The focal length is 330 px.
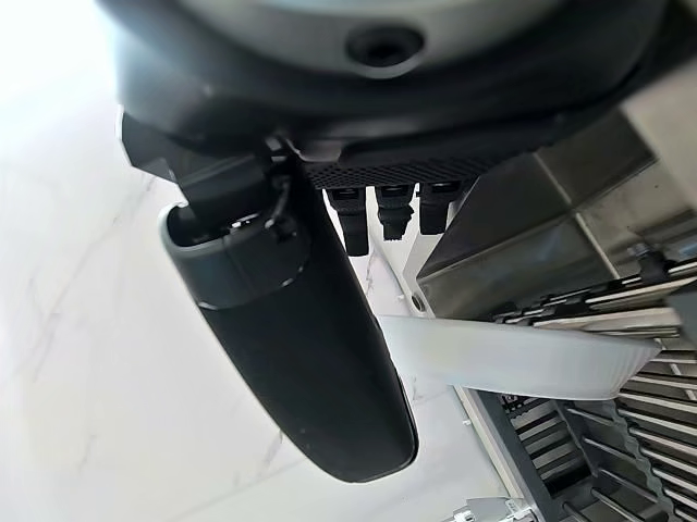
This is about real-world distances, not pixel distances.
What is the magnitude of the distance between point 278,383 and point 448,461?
1.664ft

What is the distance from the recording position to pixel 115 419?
19.97 inches

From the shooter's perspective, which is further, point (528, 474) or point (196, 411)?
point (196, 411)

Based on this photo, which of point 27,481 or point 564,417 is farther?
point 27,481

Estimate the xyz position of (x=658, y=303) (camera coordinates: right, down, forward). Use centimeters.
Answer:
(14.4, 1.4, 15.2)

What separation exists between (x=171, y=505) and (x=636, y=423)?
578 millimetres

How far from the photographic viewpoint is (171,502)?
0.488 metres

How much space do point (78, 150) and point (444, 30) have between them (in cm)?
74.6

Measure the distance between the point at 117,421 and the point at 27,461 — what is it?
0.164m

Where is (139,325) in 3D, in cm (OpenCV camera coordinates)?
(-32.9, 8.4, 52.9)

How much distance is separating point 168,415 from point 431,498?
411 millimetres

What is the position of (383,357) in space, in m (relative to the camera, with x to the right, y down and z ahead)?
(0.009, 0.021, 0.083)

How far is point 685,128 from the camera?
2.53 inches

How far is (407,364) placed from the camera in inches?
6.86

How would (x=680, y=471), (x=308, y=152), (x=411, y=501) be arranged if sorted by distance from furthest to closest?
(x=411, y=501) > (x=680, y=471) > (x=308, y=152)

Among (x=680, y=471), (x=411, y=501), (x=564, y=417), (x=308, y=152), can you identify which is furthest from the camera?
(x=411, y=501)

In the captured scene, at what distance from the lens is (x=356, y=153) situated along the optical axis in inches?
2.40

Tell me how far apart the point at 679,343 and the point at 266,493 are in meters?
0.523

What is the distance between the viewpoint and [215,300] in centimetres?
6.3

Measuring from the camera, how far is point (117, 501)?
0.491 metres

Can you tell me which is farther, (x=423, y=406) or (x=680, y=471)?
(x=423, y=406)

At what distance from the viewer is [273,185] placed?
2.37 inches

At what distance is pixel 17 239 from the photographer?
561 millimetres
